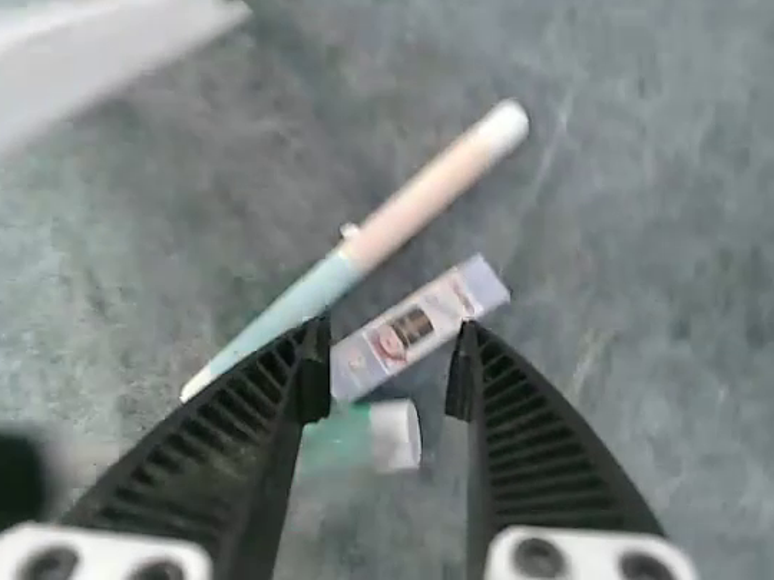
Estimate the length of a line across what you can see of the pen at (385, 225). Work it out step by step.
Physical span ≈ 14.7 cm
Endpoints: (180, 395), (525, 110)
Span in the image = √((525 - 180)² + (395 - 110)²) = 447 px
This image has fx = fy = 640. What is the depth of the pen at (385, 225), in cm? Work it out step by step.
Depth = focal length × physical span / span in the image = 640 × 14.7 / 447 = 21.0 cm
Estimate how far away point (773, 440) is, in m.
0.178
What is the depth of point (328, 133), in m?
0.223
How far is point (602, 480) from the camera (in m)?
0.090
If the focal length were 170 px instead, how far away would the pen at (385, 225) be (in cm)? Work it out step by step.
Depth = focal length × physical span / span in the image = 170 × 14.7 / 447 = 5.6 cm
